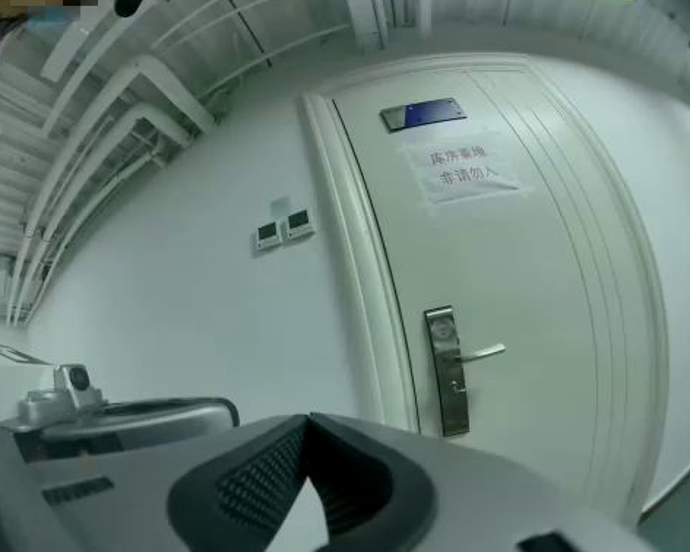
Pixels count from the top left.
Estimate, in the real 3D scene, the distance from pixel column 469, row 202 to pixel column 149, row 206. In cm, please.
145.9 cm

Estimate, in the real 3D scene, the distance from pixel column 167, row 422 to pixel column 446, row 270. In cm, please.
62.7 cm

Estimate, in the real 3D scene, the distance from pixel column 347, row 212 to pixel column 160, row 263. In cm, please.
86.0 cm

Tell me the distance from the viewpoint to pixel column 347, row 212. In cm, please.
About 65.3 cm from the camera.

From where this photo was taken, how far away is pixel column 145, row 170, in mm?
I'd say 1048 mm.

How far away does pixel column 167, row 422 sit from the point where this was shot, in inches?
Pixel column 167, row 422 sits about 2.7 in away.

